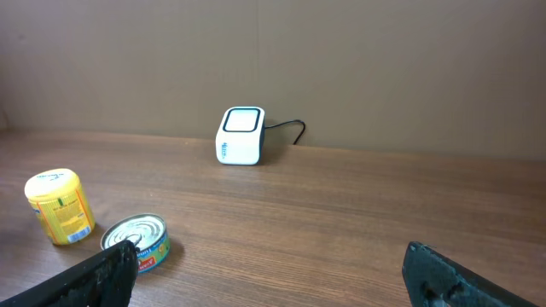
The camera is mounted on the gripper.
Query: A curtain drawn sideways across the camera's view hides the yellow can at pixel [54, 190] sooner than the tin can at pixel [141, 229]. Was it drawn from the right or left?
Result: left
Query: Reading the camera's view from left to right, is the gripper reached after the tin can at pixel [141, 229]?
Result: yes
